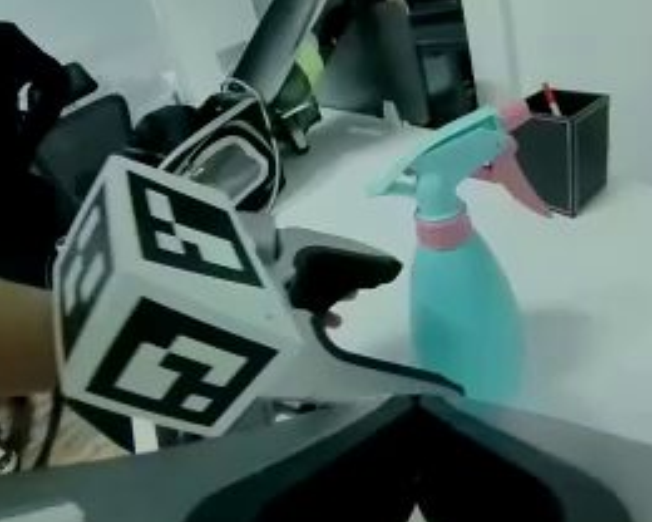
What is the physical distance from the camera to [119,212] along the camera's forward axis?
0.12 metres

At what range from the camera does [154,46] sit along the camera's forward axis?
2162 millimetres

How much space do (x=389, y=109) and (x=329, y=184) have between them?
239 mm

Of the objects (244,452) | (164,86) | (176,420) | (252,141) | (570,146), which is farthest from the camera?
(164,86)

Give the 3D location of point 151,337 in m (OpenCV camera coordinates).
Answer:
(-0.053, 0.023, 0.115)

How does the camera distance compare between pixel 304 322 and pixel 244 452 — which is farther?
pixel 304 322

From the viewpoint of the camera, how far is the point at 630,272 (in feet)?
0.87

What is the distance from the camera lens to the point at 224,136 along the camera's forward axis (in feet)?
1.90

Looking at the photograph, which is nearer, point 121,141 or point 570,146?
point 570,146

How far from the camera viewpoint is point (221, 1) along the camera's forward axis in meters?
2.08

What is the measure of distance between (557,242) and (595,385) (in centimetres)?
16.3

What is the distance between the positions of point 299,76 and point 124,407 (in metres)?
0.58

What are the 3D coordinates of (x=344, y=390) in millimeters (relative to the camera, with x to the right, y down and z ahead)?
(8, 61, 179)

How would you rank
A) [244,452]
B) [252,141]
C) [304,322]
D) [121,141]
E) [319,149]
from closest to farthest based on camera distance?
1. [244,452]
2. [304,322]
3. [252,141]
4. [319,149]
5. [121,141]

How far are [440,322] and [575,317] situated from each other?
0.15m

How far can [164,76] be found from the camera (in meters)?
2.27

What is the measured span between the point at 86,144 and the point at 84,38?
0.88 metres

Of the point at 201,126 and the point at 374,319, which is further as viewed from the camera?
the point at 201,126

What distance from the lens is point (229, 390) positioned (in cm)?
13.5

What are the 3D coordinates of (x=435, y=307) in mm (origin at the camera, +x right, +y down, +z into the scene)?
(60, 27, 207)

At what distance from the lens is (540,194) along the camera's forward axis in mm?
365

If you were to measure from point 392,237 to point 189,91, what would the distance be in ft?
7.41

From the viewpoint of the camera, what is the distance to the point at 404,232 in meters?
0.45
